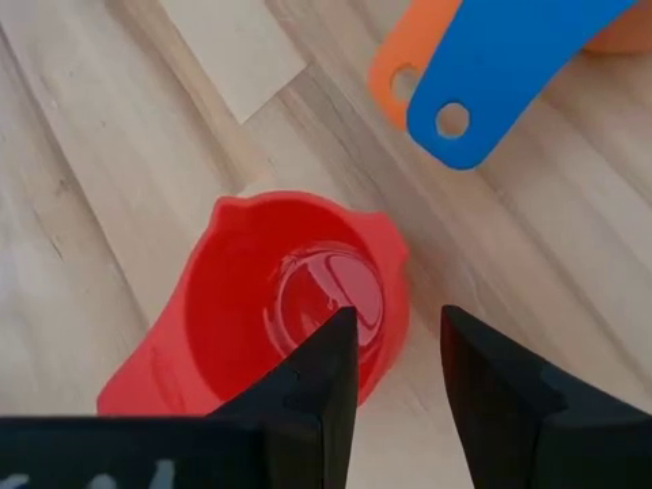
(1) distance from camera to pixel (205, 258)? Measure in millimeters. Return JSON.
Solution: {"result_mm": 155}
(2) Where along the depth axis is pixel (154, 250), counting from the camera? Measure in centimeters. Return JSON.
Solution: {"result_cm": 22.2}
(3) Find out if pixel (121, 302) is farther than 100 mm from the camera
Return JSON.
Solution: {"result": true}
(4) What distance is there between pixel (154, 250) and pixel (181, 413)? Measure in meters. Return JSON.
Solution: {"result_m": 0.096}
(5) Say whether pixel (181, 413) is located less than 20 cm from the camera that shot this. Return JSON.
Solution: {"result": true}
